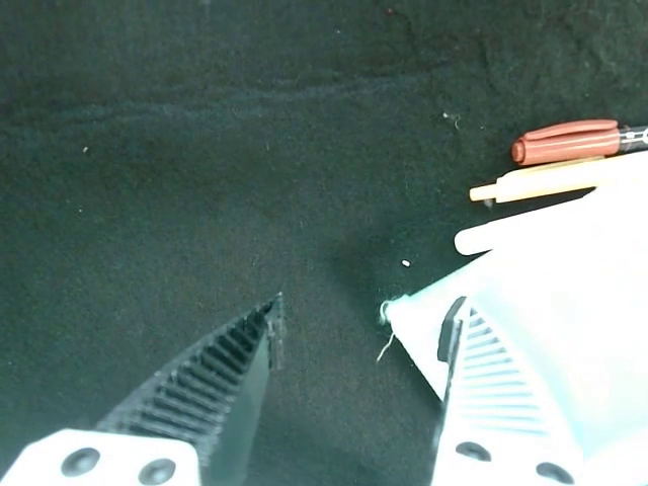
What's the depth to the pouch at column 567, row 294? 16.5 centimetres
please estimate depth for the marker at column 567, row 142 19.2 centimetres
I'd like the distance from the camera to the spot at pixel column 583, row 96. 19.7 centimetres
Distance of the spot at pixel column 561, row 199 from the lens? 20.3 centimetres
At what distance from the camera does the spot at pixel column 44, row 434 appear? 23.6 centimetres
What distance is the spot at pixel column 252, row 280 from the camera at? 21.8 centimetres
